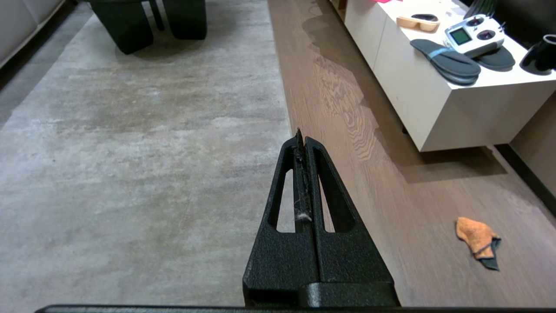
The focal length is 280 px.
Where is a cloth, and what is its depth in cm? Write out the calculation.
Location: (474, 231)
Opposite edges: (471, 251), (492, 230)
Apparent size = sqrt((492 - 471)^2 + (251 - 230)^2) = 30 px
Real size: about 9.8 cm
Depth = focal length * real size / apparent size = 280 * 9.8 / 30 = 91.5 cm
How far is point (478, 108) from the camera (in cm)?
95.6
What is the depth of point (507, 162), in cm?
120.4
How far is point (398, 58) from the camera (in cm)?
119.3
